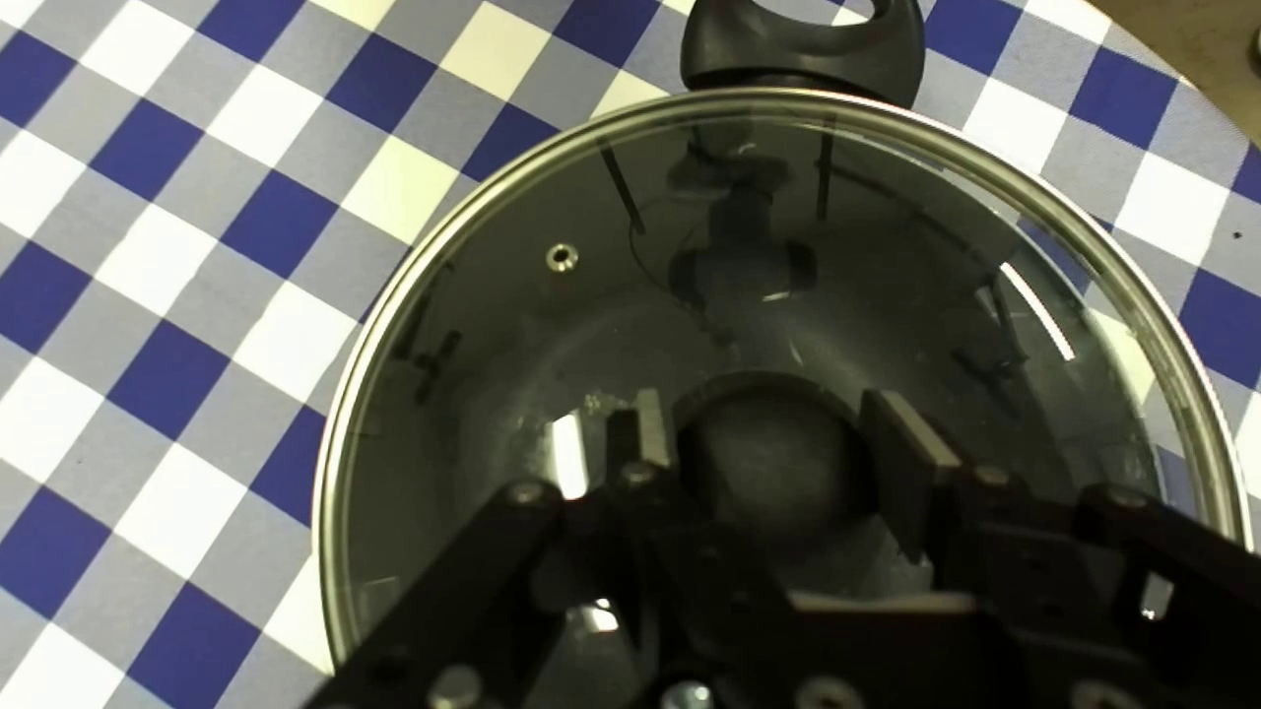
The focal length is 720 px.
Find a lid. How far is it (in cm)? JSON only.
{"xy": [772, 239], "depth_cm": 22.5}
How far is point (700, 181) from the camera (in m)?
0.231
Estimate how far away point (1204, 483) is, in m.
0.185
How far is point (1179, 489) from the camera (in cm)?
19.0
